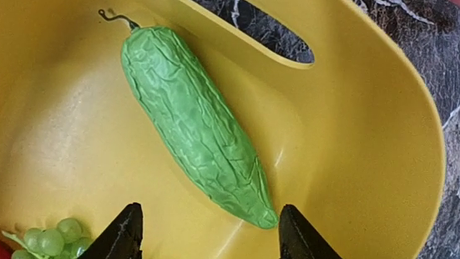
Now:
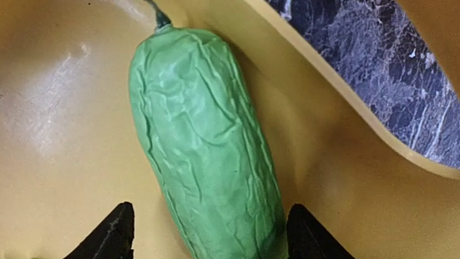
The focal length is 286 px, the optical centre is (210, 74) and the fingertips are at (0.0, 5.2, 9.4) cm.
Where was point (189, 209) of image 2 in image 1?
[169, 129]
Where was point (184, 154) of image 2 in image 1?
[157, 92]
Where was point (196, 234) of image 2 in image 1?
[179, 147]
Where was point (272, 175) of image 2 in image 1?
[220, 101]
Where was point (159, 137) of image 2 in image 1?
[142, 87]
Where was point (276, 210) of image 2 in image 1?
[231, 125]
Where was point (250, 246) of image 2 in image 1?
[216, 151]
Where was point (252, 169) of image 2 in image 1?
[199, 93]
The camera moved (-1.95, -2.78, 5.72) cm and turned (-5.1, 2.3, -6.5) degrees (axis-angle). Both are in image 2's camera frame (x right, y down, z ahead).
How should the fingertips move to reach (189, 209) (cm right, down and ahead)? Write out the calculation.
Same point in image 1: (169, 129)
Lens distortion: too large to triangulate
Depth by eye: about 8.1 cm
Right of the camera: about -0.6 cm
Down from the camera: about 4.2 cm
Offset = (right, down, depth) - fingertips = (-0.6, 4.2, 8.1) - (0.0, 5.2, 9.4) = (-0.6, -1.0, -1.3) cm
Is that point where the fingertips would close? maybe
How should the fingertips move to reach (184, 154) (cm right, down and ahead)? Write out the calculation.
Same point in image 1: (157, 92)
Lens distortion: small
Corrected for the turn = (157, 92) rotated by (5.1, -2.3, 6.5) degrees = (145, 60)
Shift in y = 60 - 154 = -94 px
Pixels from centre = 60 - 74 = -14 px
Depth = (focal length * move down - pixels from centre * move ahead) / shift = (286 * (-2.78) - (-14) * 5.72) / (-94) = (-795.08 - (-80.08)) / (-94) = -715 / (-94) = 7.6 cm
Right of the camera = (x - centre x) * depth / focal length = (184 - 210) * 7.6 / 286 = -0.7 cm
Down from the camera = (y - centre y) * depth / focal length = (154 - 74) * 7.6 / 286 = 2.1 cm
Offset = (right, down, depth) - fingertips = (-0.7, 2.1, 7.6) - (0.0, 5.2, 9.4) = (-0.7, -3.1, -1.8) cm
Is that point where the fingertips would close? no
